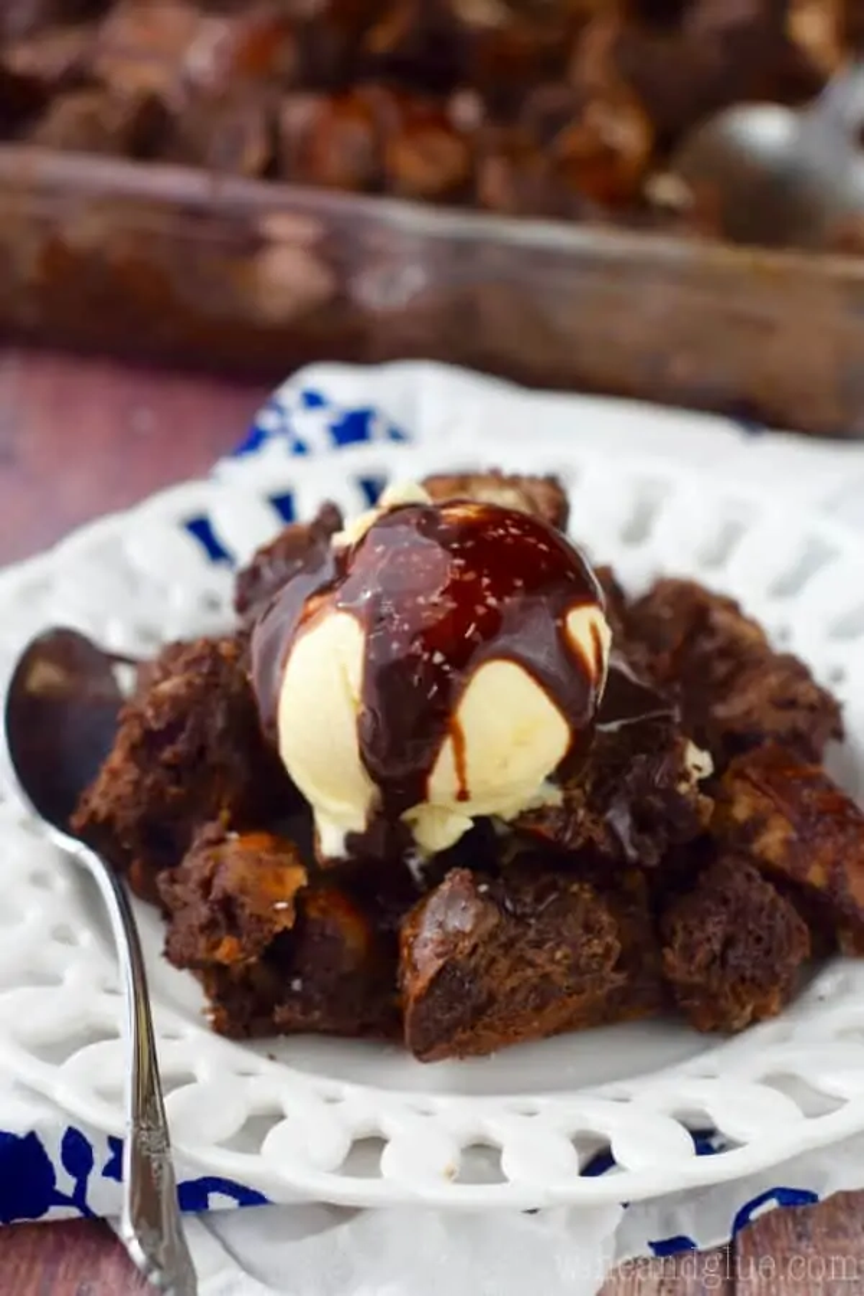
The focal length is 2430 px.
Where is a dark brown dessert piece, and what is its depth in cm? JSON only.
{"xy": [183, 763], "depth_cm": 38.2}
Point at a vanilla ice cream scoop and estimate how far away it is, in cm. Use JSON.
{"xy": [431, 670], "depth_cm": 36.0}
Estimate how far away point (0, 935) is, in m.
0.366
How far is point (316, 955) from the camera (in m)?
0.362
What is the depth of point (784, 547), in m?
0.435
